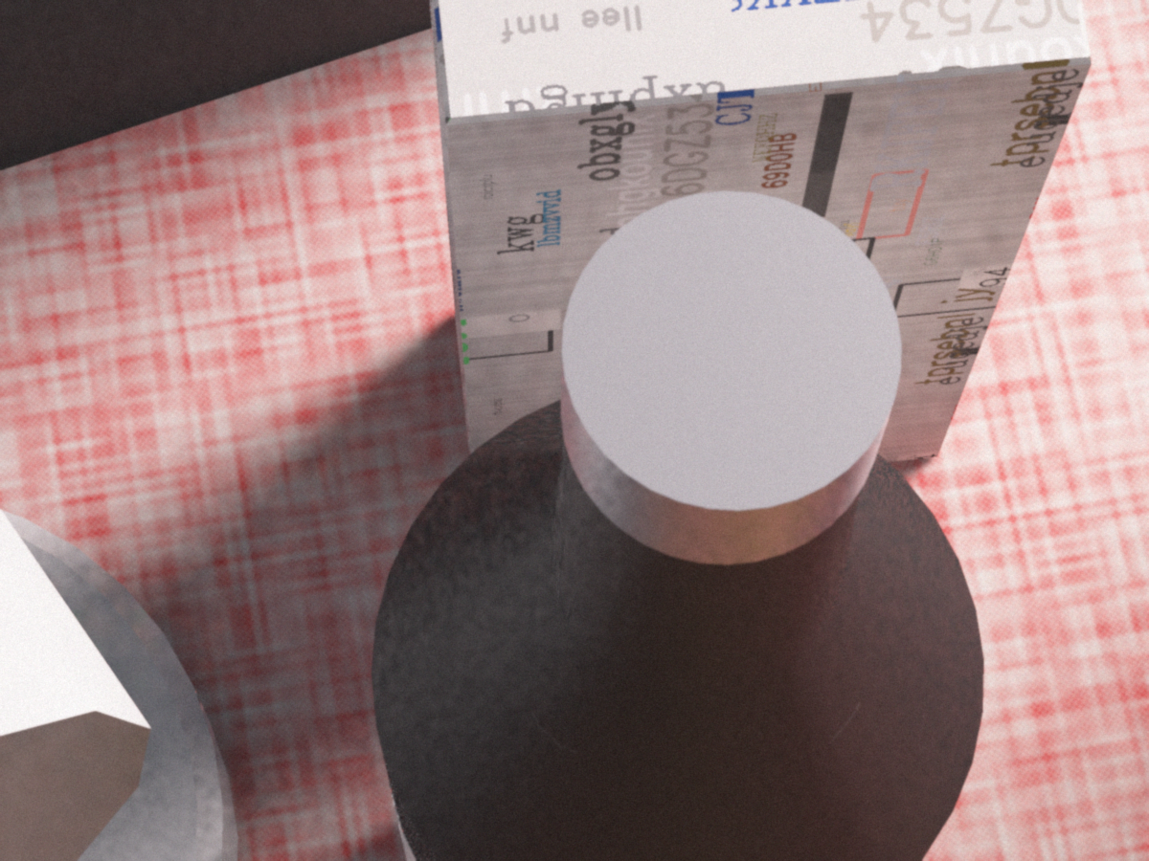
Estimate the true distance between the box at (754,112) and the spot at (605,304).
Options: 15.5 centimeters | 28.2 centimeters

15.5 centimeters

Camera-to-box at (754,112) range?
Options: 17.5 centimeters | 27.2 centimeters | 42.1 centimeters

42.1 centimeters

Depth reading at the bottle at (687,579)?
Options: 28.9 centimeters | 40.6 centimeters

28.9 centimeters

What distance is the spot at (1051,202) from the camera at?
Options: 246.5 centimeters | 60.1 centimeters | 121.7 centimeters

60.1 centimeters

